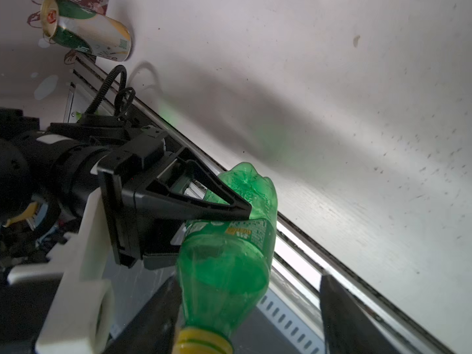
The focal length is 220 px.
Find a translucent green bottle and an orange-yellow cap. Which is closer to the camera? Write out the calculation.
Translucent green bottle: at (227, 266), depth ≈ 13.2 cm
Orange-yellow cap: at (201, 344), depth ≈ 10.7 cm
Comparison: 10.7 < 13.2
Answer: orange-yellow cap
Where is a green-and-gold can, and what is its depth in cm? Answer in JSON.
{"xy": [87, 29], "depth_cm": 34.4}
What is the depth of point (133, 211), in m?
0.149
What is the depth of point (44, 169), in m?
0.172
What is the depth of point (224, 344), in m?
0.110
